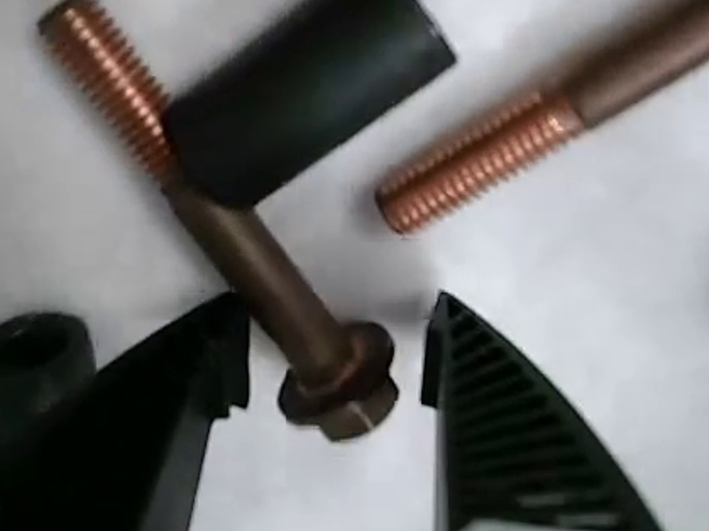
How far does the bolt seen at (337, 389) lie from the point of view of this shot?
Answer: 4.6 in
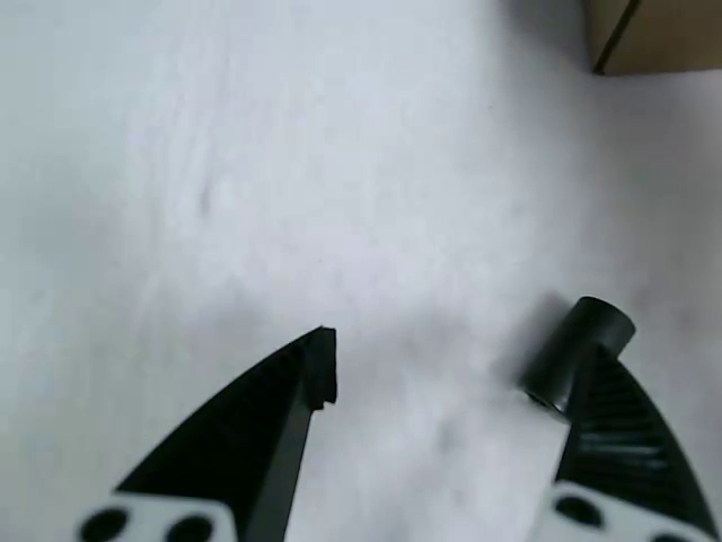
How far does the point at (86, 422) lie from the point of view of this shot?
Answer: 6.4 in
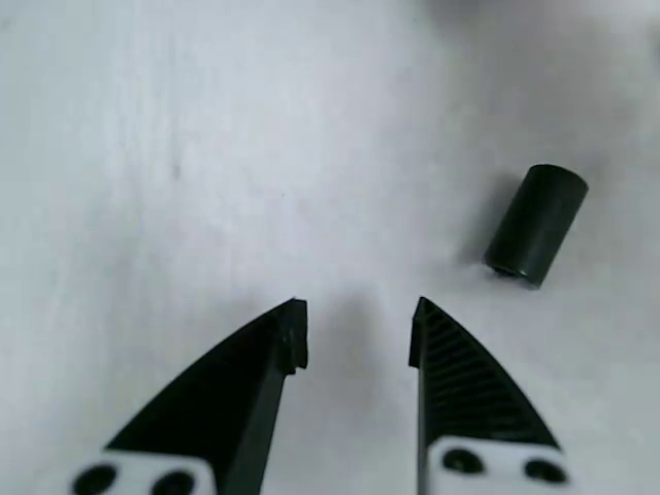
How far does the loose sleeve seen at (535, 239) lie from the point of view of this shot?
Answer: 5.2 in
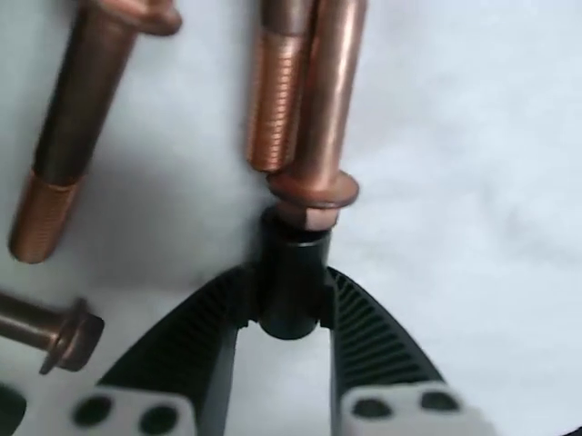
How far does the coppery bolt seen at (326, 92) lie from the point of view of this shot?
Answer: 2.9 in
